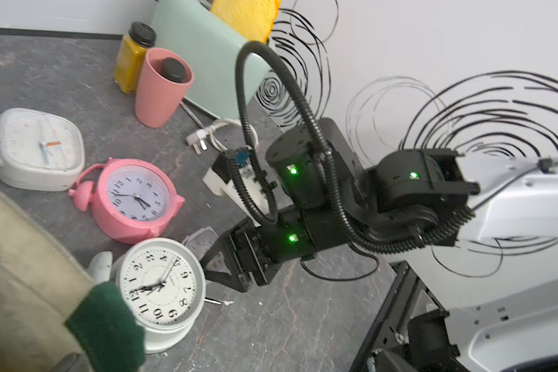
Q1. For a viewer looking at a mirror reflection of this photo, which item sits on the right-hand side, the white rounded clock at (157, 274) or the alarm clock at (39, 146)?
A1. The alarm clock.

Q2. If a wiper moved rightward across the whole photo, which would it pass later, the pink clock at (135, 199) or the alarm clock at (39, 146)?
A2. The pink clock.

